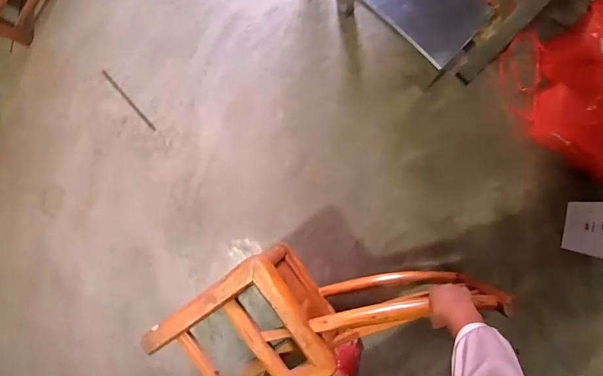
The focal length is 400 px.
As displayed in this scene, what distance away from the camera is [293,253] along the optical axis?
106.4 cm

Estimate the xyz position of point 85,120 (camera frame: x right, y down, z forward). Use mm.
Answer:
(-690, -234, 1165)

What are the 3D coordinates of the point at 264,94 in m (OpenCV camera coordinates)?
(-0.099, -0.271, 1.144)

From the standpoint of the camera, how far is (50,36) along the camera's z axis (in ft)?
3.988

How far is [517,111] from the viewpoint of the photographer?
105.9 cm

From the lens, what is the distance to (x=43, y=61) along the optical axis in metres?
1.219

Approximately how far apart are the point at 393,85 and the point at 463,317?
2.327 feet

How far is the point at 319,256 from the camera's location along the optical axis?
1.116 metres

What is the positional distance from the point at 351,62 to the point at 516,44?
21.51 inches

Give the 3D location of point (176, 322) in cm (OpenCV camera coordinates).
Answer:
(-24.3, 27.0, 74.1)

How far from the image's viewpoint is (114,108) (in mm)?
1170

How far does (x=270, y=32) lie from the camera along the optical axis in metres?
1.145

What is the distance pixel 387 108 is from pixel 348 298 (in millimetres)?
526

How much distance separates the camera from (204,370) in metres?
0.747

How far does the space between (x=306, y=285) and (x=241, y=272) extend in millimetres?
320

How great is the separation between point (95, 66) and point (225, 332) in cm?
98.1

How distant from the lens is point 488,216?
1029mm
